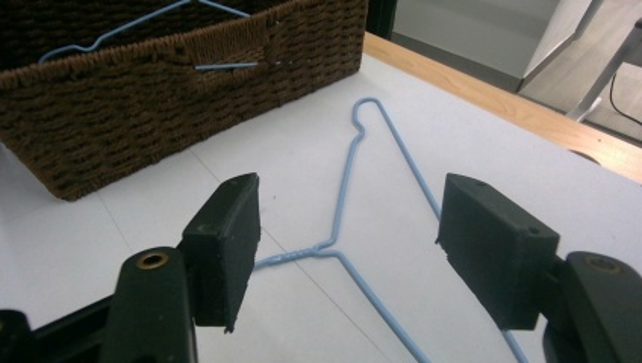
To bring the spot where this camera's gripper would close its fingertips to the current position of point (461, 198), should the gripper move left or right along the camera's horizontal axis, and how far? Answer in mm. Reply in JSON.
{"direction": "right", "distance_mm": 30}

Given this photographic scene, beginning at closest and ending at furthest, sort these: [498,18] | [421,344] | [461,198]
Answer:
[461,198]
[421,344]
[498,18]

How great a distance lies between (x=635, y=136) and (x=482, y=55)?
72.7 cm

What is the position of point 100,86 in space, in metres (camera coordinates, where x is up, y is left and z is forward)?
(0.073, 0.171, 0.254)

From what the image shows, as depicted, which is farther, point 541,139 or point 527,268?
point 541,139

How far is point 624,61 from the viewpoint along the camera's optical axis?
48.01 inches

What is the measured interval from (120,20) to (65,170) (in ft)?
0.94

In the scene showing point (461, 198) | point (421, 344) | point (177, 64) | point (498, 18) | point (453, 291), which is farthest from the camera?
point (498, 18)

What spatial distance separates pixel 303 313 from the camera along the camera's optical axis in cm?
22.9

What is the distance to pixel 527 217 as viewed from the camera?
0.245 feet

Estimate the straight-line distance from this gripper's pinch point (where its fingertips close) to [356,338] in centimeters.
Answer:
14.5

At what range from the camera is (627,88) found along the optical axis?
1.60 meters

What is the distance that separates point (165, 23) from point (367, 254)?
1.527ft

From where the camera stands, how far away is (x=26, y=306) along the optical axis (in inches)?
9.04

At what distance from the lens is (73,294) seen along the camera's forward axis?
23.6 centimetres

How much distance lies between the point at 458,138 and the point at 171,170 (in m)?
0.30

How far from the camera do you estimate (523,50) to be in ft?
4.89

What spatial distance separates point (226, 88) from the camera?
1.101 feet

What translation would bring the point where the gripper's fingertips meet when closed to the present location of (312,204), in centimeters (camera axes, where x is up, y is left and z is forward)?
(-1.5, 1.6, 18.3)

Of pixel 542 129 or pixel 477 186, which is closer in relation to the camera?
pixel 477 186

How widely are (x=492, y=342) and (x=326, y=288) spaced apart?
11.7cm

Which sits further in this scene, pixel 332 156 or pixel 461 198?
pixel 332 156

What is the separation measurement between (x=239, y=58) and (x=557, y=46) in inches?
80.99

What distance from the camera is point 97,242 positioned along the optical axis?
265mm

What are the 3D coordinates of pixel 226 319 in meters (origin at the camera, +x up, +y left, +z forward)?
(-0.031, 0.021, 0.073)

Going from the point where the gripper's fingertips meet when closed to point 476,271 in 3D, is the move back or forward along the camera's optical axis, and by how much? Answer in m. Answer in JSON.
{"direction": "back", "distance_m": 0.028}

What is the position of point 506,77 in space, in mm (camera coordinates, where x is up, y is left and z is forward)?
(503, -908, 1595)
